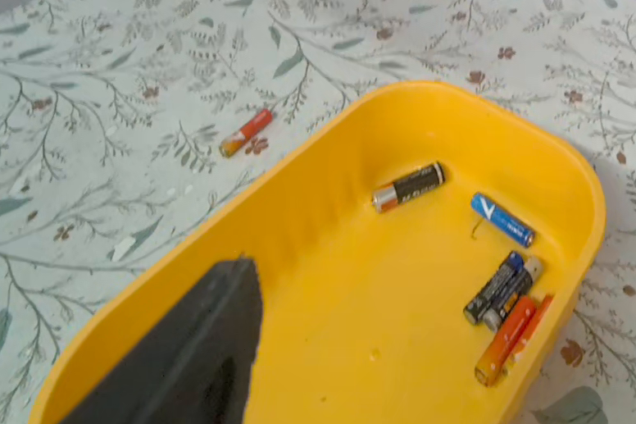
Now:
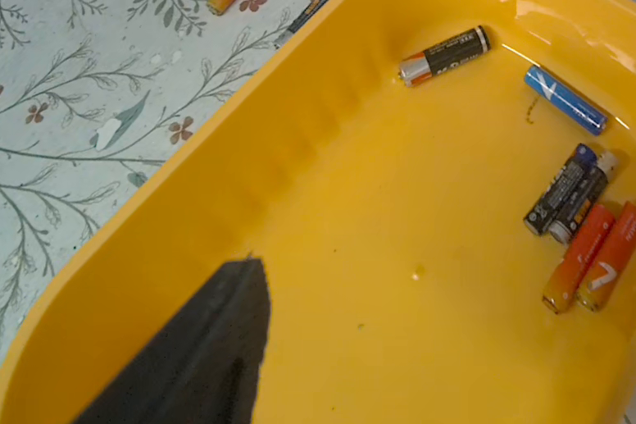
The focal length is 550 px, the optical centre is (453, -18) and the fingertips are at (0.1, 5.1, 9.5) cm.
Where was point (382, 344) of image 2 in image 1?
[340, 413]
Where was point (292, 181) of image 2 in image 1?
[277, 281]
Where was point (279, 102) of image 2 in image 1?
[276, 204]
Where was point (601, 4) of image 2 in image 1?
[528, 136]
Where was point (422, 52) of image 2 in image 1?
[391, 183]
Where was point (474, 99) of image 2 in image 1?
[431, 220]
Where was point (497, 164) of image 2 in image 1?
[444, 269]
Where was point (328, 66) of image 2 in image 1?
[313, 188]
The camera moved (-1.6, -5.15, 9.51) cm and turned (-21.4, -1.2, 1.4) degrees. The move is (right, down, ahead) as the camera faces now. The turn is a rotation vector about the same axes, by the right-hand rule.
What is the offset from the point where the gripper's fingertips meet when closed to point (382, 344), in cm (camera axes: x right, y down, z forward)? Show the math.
Same point in image 1: (340, 413)
Lens distortion: small
Without the rotation = (340, 413) rotated by (21.4, 1.2, -1.4) degrees = (378, 148)
Shift in y = 148 - 344 = -196 px
Pixels from centre = 148 - (-18) = 166 px
Depth = (focal length * move down - pixels from centre * move ahead) / shift = (550 * (-5.15) - 166 * 9.51) / (-196) = (-2832.5 - 1578.66) / (-196) = -4411.16 / (-196) = 22.5 cm
Right of the camera: about -2.9 cm
Down from the camera: about 13.8 cm
Offset = (right, down, depth) - fingertips = (-2.9, 13.8, 22.5) - (0.1, 5.1, 9.5) = (-3.0, 8.7, 13.0) cm
Would closing now pinch that exact spot? no
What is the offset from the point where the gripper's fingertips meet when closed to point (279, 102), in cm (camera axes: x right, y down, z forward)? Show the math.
Same point in image 1: (276, 204)
Lens distortion: small, but non-square pixels can throw off triangulation
Depth: about 23.7 cm
Right of the camera: about -7.5 cm
Down from the camera: about 4.8 cm
Offset = (right, down, depth) - fingertips = (-7.5, 4.8, 23.7) - (0.1, 5.1, 9.5) = (-7.6, -0.3, 14.2) cm
Would closing now pinch that exact spot? no
